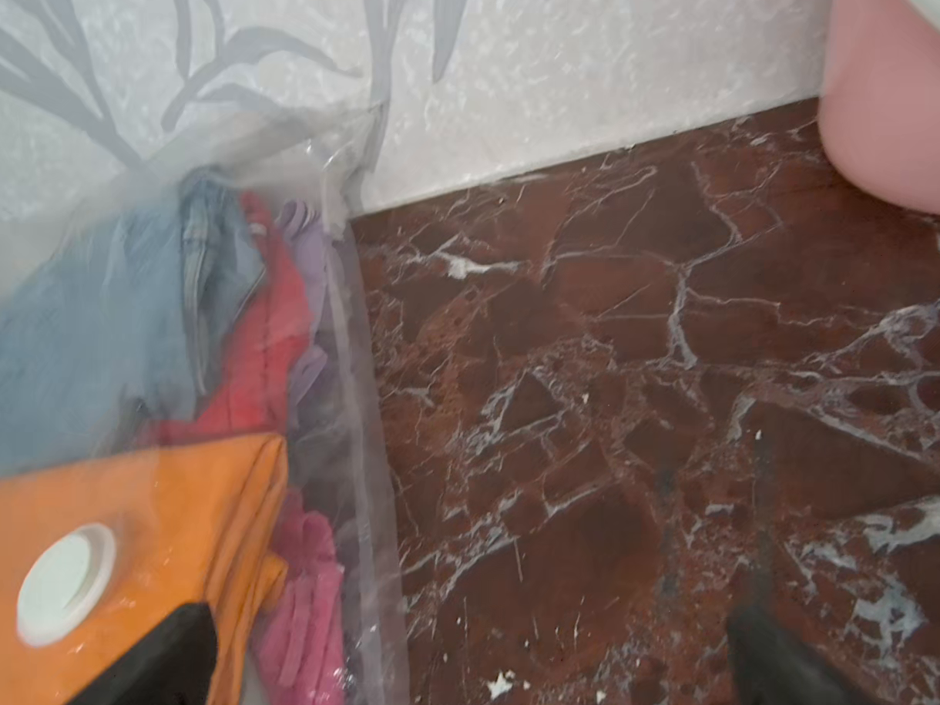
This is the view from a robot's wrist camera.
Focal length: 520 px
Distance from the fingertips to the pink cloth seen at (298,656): twenty-five centimetres.
